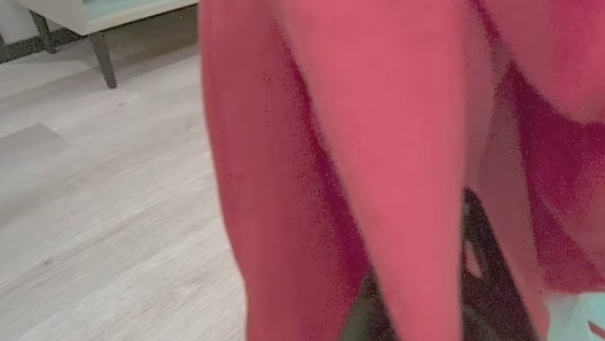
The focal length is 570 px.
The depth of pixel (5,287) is 94.7 cm.
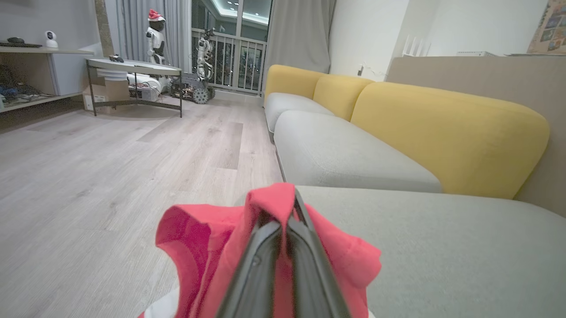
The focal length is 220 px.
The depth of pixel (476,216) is 57.0 cm.
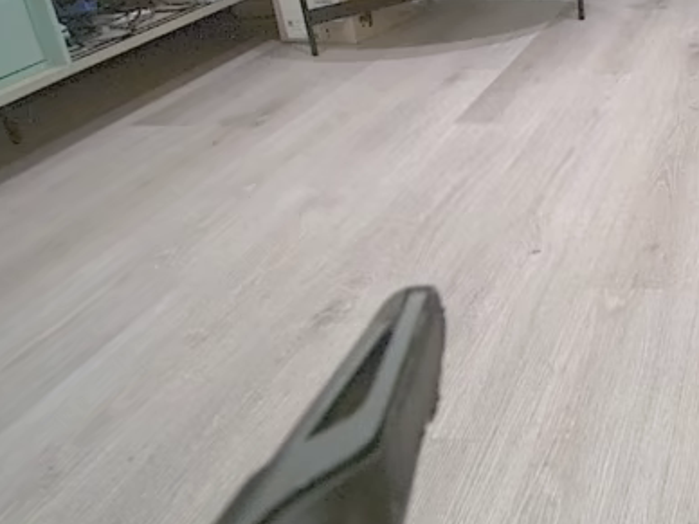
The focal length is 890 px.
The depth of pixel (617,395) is 94.2 cm.
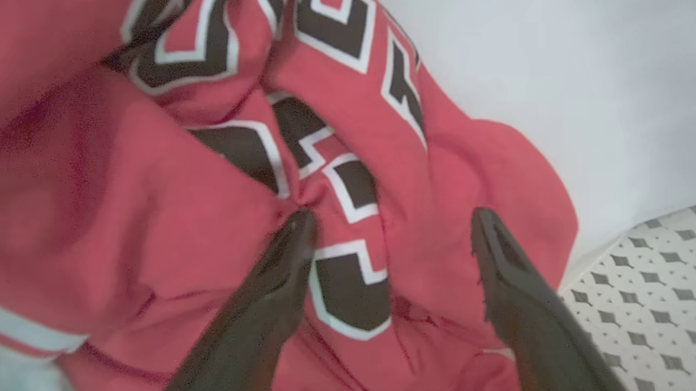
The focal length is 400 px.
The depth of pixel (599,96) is 12.7 cm.
